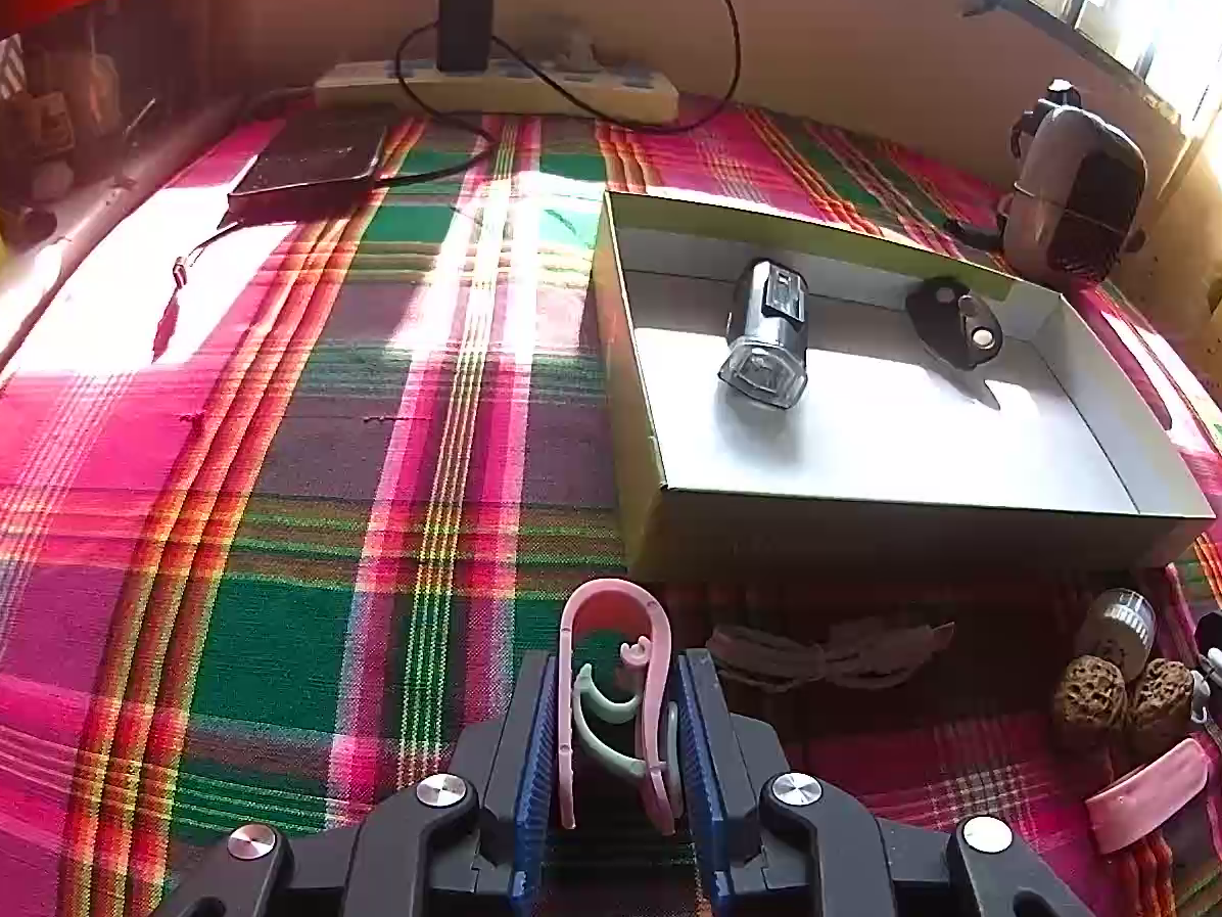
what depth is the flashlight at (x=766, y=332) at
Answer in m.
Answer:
0.195 m
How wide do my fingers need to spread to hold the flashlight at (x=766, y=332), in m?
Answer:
0.027 m
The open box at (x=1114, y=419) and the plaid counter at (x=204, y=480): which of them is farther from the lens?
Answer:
the open box
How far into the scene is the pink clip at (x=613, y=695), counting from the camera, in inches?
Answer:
4.7 in
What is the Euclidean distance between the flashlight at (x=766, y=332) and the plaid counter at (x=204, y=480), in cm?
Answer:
17.9 cm
